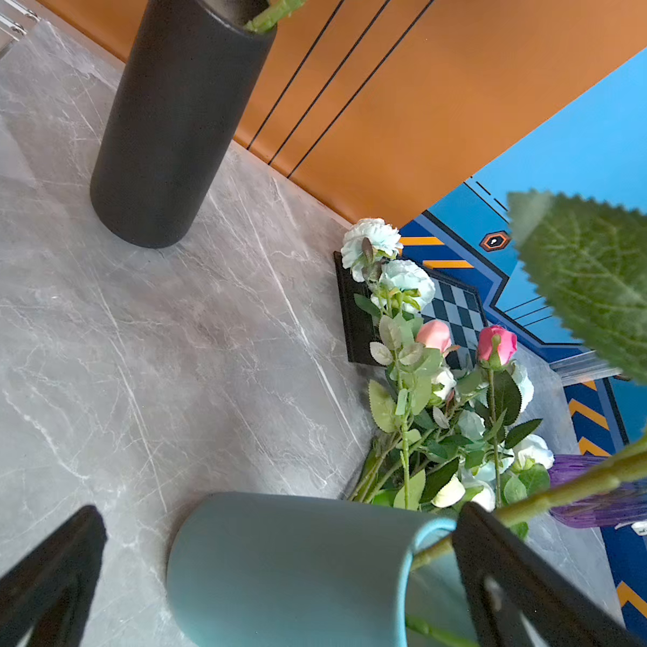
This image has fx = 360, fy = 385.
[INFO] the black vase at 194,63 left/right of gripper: Left
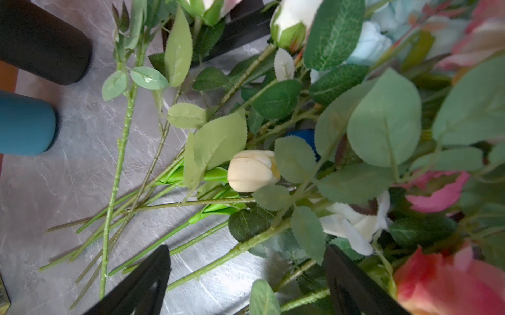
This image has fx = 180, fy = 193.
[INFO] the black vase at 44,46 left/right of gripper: Left
